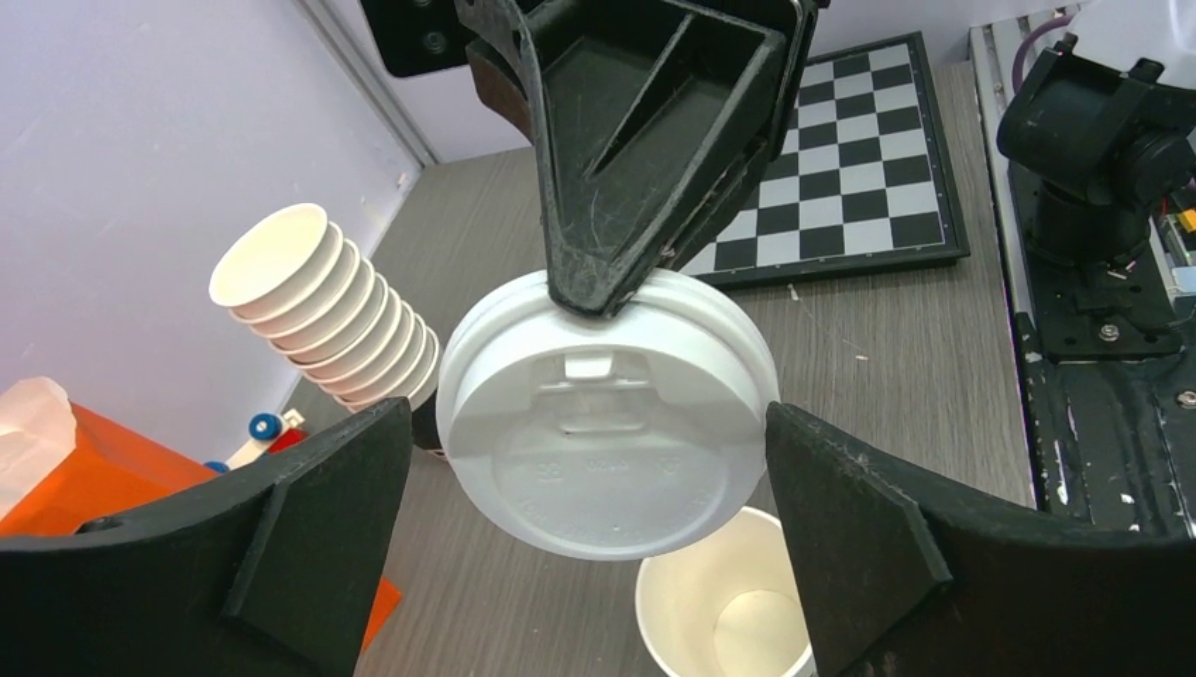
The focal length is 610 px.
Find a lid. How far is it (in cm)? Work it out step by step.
Position in the image: (600, 412)
Edges: (437, 415), (765, 415)
Size in the image = 765 - 437 = 328 px
Real size ~ 7.8 cm
Distance from the camera = focal length * real size / size in the image = 610 * 7.8 / 328 = 14.5 cm
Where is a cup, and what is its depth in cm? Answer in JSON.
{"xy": [719, 619], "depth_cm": 37.9}
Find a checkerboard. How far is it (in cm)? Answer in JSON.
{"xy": [849, 212], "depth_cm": 51.3}
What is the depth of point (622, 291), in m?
0.127
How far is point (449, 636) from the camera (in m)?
0.446
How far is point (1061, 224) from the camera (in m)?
0.401
